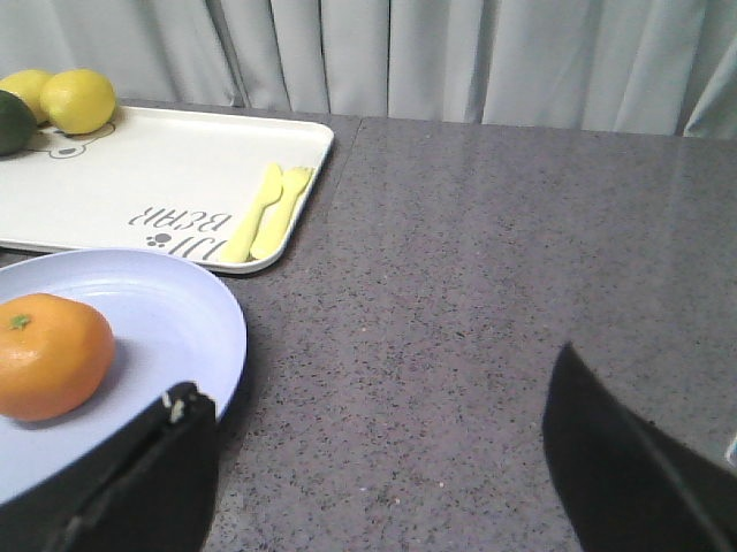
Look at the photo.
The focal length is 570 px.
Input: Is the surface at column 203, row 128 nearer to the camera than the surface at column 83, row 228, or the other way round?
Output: the surface at column 83, row 228
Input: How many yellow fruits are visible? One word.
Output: Two
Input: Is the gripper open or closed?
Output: The gripper is open.
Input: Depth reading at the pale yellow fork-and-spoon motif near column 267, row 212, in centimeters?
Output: ~50.2 cm
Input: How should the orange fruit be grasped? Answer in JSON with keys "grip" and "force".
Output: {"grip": "around opposite sides", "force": "gentle"}
